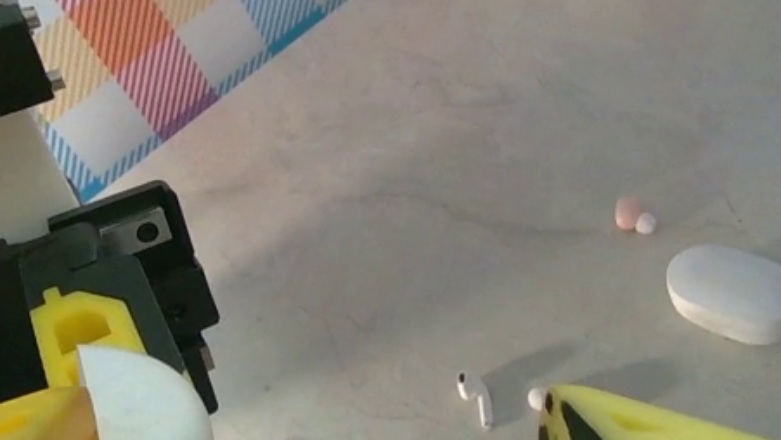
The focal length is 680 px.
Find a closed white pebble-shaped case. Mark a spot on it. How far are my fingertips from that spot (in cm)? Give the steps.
Where the fingertips would meet: at (318, 423), depth: about 9.3 cm
Closed white pebble-shaped case: at (735, 291), depth: about 33.1 cm
Forward = object depth - fingertip depth = 33.1 - 9.3 = 23.8 cm
Right of the fingertips: about 20.8 cm
Down from the fingertips: about 2.6 cm
Distance = sqrt(forward^2 + right^2 + down^2) = sqrt(23.8^2 + 20.8^2 + 2.6^2) = 31.7 cm
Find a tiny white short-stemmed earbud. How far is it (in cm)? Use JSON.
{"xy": [475, 395], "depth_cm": 37.5}
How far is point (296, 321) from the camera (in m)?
0.479
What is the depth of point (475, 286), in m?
0.433
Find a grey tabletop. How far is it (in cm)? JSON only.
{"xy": [489, 78], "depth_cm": 58.4}
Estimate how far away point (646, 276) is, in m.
0.385
